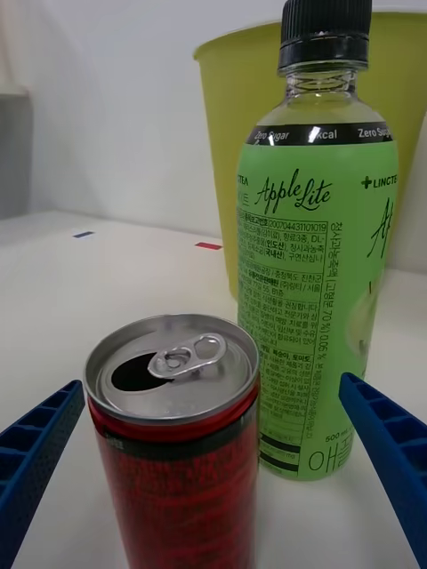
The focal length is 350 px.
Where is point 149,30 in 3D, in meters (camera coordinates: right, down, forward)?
(-0.092, -0.372, 0.503)

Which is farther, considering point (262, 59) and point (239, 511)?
point (262, 59)

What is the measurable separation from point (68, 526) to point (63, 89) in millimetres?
715

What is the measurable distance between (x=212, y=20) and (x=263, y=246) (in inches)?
17.80

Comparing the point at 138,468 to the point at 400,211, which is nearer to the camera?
the point at 138,468

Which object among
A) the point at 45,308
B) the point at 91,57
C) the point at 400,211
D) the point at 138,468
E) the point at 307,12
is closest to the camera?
the point at 138,468

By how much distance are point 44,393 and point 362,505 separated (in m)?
0.209

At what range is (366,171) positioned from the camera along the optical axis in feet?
0.376

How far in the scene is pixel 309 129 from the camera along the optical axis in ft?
0.381

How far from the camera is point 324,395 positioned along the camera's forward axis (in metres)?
0.151

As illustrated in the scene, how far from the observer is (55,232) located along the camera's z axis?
2.091 feet

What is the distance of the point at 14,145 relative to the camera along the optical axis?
31.80 inches

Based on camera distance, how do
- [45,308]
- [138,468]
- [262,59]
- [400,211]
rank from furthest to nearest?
[400,211] > [45,308] > [262,59] > [138,468]

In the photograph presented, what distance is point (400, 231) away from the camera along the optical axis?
413 mm

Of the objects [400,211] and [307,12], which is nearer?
[307,12]

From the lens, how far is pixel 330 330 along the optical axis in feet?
0.450

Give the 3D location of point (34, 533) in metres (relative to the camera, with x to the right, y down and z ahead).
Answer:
(-0.082, 0.115, 0.160)

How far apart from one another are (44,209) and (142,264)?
50.2 centimetres

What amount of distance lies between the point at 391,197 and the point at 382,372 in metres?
0.169

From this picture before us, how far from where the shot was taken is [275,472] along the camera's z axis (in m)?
0.178

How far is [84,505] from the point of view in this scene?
0.560 ft

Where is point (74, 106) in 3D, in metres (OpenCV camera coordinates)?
(-0.259, -0.337, 0.649)

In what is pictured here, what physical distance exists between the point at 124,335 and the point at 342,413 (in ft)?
0.351
